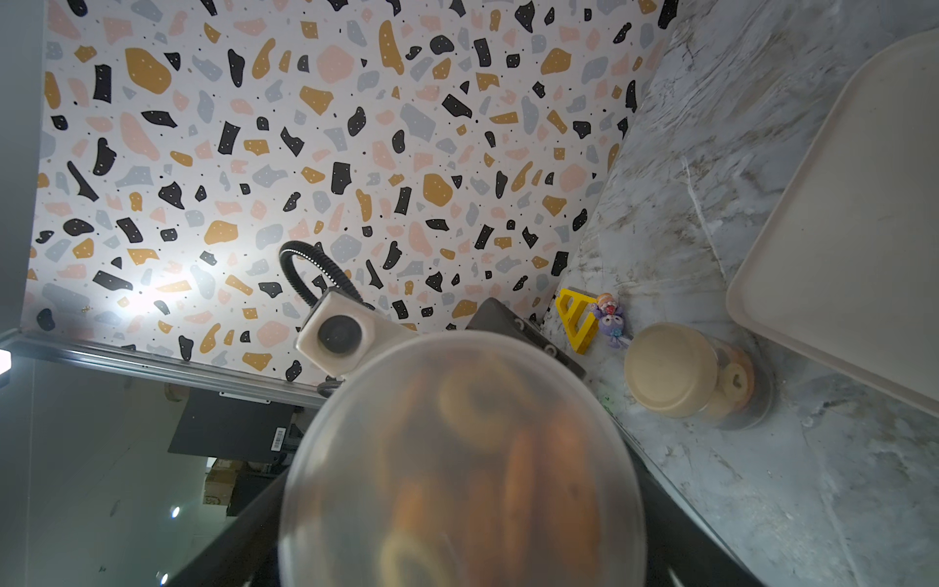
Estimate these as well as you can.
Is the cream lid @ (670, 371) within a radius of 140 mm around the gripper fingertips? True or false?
False.

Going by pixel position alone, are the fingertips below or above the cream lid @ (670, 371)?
Below.

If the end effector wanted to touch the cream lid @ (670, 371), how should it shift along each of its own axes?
Right: 188 mm, down: 107 mm, forward: 177 mm.

